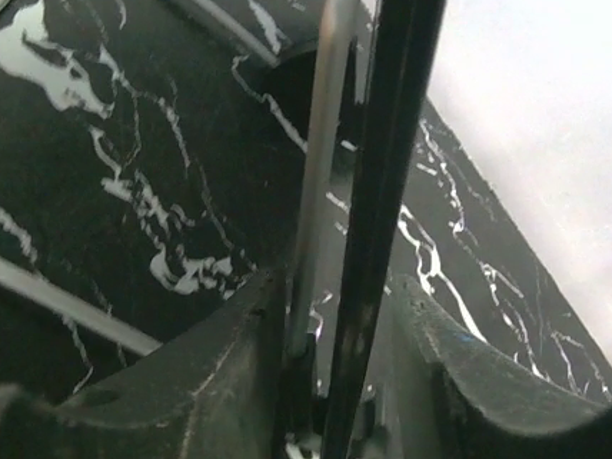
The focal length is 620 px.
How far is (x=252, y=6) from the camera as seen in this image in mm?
294

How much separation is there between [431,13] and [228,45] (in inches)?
8.70

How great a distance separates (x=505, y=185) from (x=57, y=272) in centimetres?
34.3

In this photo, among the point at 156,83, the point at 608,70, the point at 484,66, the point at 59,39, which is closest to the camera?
the point at 59,39

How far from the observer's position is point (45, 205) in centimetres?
17.6

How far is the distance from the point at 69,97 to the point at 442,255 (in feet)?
0.64

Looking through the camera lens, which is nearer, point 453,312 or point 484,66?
point 453,312

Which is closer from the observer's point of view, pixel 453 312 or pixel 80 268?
pixel 80 268

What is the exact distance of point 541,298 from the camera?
37.8cm

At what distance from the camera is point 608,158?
40.2 cm

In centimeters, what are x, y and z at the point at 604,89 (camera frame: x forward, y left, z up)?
(38.5, -19.3, 9.1)

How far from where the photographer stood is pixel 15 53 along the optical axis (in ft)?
0.63

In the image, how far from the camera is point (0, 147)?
17.4 centimetres

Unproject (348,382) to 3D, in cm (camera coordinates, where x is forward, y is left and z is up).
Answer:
(10.8, -0.7, -2.6)

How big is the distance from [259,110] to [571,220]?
0.28m

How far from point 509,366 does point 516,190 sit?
0.37 meters

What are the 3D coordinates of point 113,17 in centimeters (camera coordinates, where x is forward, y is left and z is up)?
(22.7, 7.0, 7.7)

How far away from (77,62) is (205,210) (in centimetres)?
6.4

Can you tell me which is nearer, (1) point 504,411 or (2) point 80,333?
(1) point 504,411

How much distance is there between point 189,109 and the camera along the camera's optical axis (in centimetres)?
23.3

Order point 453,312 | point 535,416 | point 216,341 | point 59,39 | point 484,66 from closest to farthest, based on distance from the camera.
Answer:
1. point 535,416
2. point 216,341
3. point 59,39
4. point 453,312
5. point 484,66

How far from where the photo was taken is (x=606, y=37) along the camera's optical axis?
14.62 inches

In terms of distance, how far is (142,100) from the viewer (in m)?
0.22
